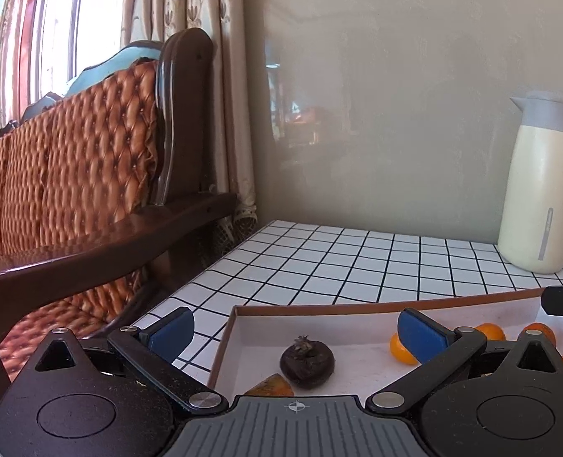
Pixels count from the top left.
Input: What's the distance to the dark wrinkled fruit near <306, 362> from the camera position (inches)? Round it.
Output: 9 in
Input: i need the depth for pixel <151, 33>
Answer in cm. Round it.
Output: 58 cm
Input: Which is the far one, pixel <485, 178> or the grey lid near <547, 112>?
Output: pixel <485, 178>
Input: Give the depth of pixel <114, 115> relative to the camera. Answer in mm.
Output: 541 mm
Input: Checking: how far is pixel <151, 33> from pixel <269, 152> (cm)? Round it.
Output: 41 cm
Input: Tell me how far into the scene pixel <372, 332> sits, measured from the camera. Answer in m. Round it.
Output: 0.26 m
